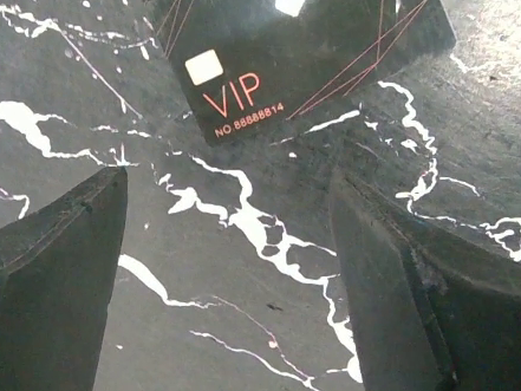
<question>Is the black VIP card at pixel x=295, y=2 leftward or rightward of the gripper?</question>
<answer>right</answer>
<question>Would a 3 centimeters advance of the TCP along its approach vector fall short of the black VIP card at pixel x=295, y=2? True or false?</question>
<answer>True.</answer>
